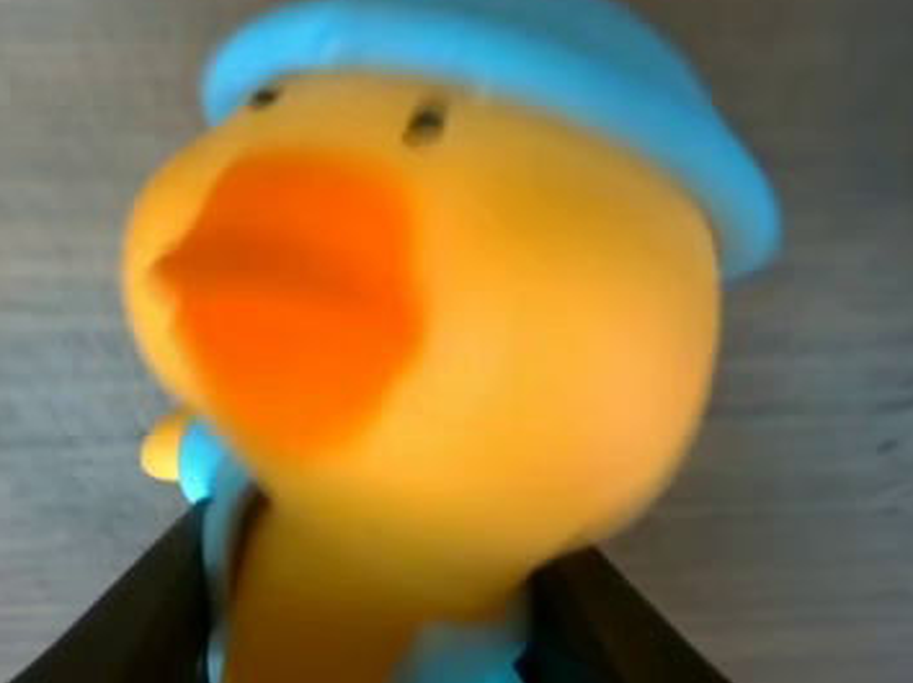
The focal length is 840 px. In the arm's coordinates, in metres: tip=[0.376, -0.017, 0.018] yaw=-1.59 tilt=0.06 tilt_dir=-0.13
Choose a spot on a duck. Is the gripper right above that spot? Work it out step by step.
Duck: at (511, 418)
Going straight down, the gripper lands at: (373, 537)
Gap right in the picture ~ 0.012 m
Gap up in the picture ~ 0.025 m
Picture right, in the arm's axes = (cos(yaw), sin(yaw)) = (cos(-1.59), sin(-1.59)) = (-0.019, -1.000)
Picture up, in the arm's axes = (-sin(yaw), cos(yaw)) = (1.000, -0.019)
Move = gap right * picture right + gap up * picture up = 0.012 * (-0.019, -1.000) + 0.025 * (1.000, -0.019) = (0.025, -0.012) m
Goal = tip + move = (0.376, -0.017) + (0.025, -0.012) = (0.401, -0.029) m
Length of the move = sqrt(0.025**2 + (-0.012)**2) = 0.028 m
Lined up (within 0.02 m)? 0.028 >= 0.02, so no
